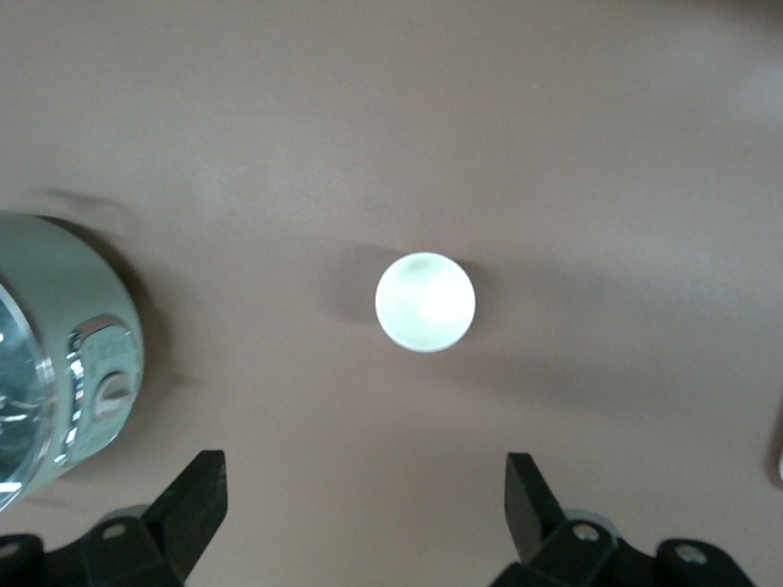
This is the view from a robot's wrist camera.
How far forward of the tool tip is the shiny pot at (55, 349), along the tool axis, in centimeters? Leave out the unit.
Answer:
17.3
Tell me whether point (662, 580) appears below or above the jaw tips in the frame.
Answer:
below
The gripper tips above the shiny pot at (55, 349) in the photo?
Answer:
no
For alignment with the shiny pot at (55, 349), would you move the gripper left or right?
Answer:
left
